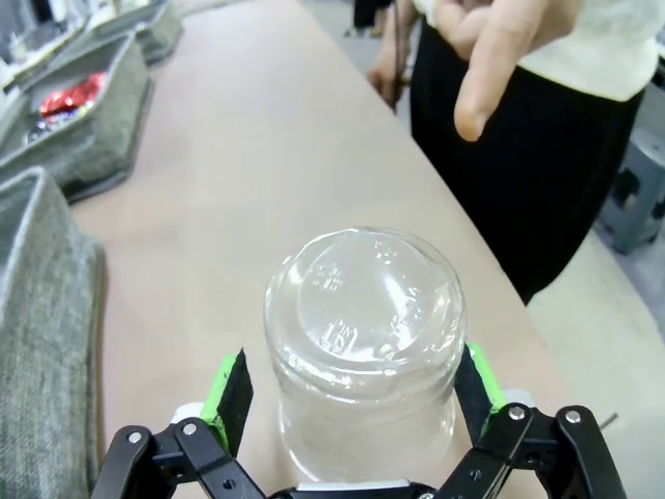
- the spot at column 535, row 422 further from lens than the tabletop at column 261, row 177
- Nope.
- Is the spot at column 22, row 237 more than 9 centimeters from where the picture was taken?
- Yep.
